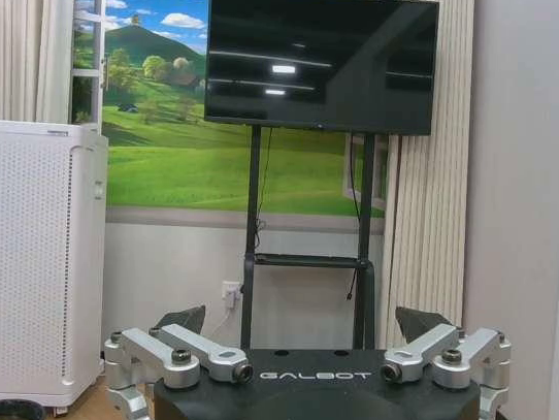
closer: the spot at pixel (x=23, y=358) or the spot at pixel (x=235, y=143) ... The spot at pixel (x=23, y=358)
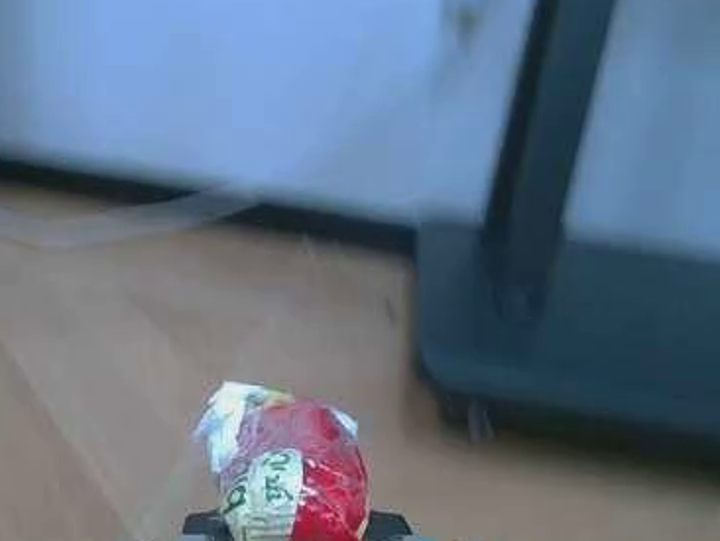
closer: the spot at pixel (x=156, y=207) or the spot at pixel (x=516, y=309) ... The spot at pixel (x=516, y=309)
